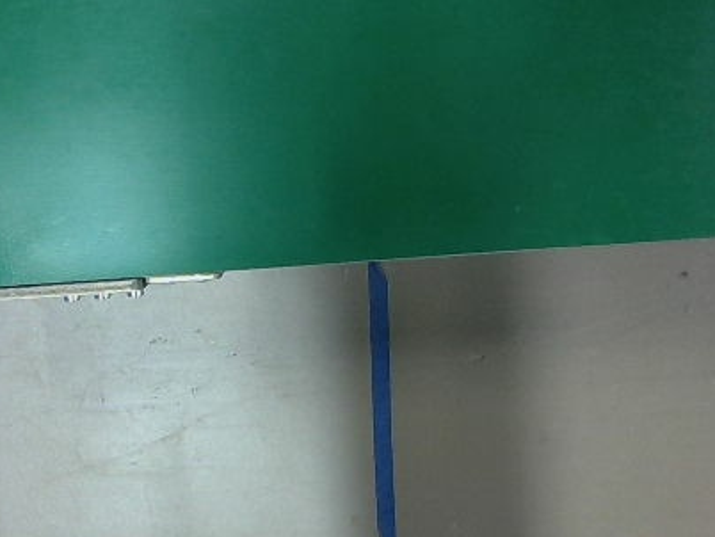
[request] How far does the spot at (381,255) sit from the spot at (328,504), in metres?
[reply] Approx. 0.169 m.
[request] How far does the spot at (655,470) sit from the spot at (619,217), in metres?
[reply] Approx. 0.174 m.
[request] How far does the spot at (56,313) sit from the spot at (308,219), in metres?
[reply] Approx. 0.161 m.
